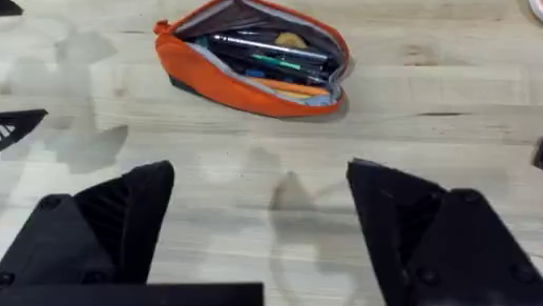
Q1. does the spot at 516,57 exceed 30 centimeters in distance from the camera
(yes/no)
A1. yes

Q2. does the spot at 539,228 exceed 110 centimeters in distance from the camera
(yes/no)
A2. no

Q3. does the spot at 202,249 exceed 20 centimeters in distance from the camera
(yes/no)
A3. yes

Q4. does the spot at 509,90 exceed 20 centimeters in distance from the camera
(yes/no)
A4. yes

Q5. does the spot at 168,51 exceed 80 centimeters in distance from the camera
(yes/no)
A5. no

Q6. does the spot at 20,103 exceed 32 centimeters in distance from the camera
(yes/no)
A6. yes

